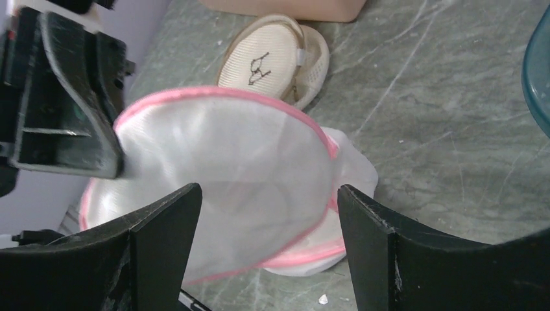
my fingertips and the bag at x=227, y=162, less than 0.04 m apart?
Yes

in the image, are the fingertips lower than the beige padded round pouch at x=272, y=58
Yes

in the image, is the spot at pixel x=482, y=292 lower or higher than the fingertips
Lower

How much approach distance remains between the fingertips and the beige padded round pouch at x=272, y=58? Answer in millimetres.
284

